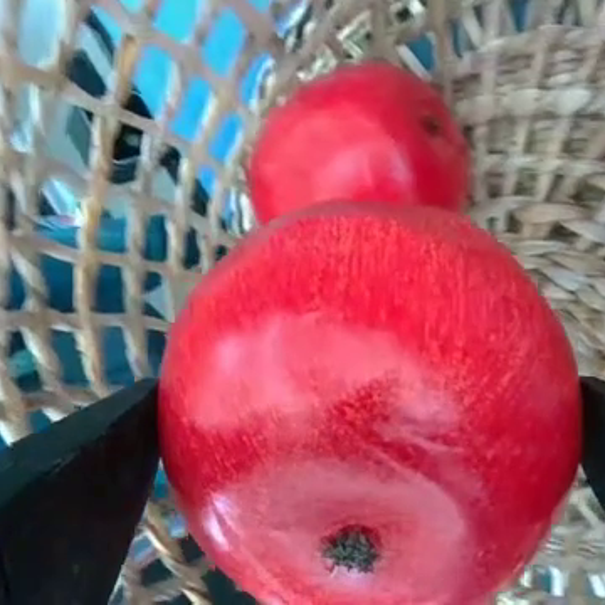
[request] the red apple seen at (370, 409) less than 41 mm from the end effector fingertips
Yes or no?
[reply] yes
